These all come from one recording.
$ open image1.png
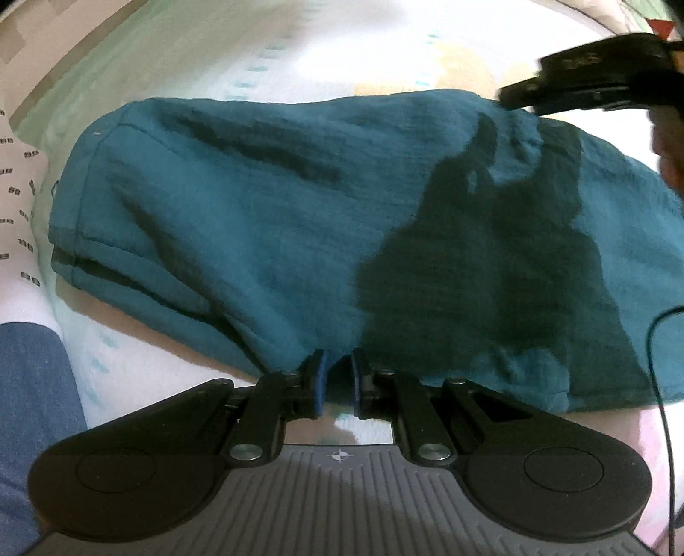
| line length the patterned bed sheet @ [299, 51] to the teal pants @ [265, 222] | 200 mm |
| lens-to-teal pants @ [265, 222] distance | 159 mm |
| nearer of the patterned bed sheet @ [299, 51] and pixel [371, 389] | Pixel [371, 389] |
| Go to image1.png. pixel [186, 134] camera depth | 165 mm |
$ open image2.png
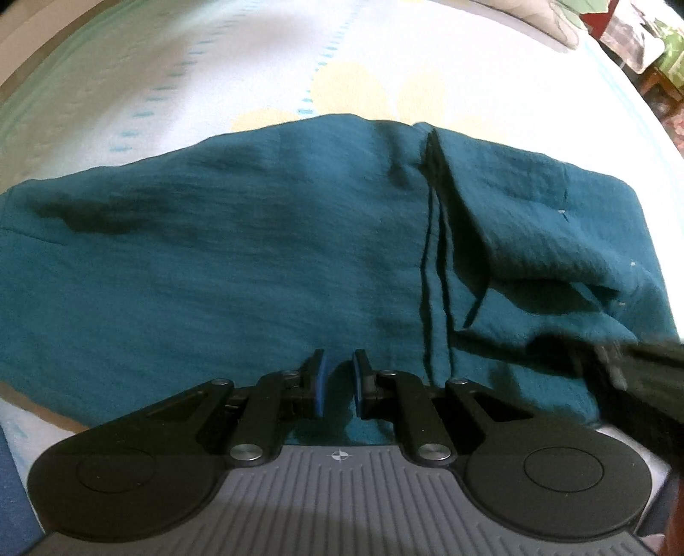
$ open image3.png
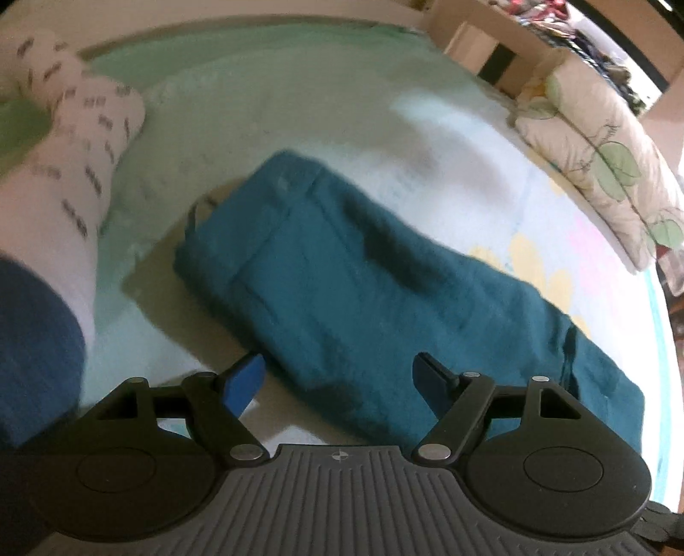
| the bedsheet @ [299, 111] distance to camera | 351 mm |
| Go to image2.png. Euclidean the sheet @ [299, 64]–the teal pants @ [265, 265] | 217 mm |
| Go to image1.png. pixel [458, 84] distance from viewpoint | 219 mm |
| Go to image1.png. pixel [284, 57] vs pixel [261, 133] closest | Pixel [261, 133] |
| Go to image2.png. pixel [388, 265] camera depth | 165 mm |
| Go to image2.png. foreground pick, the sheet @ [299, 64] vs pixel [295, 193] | Pixel [295, 193] |
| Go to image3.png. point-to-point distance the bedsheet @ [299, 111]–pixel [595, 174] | 712 mm |
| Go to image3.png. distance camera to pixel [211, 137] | 278 mm |
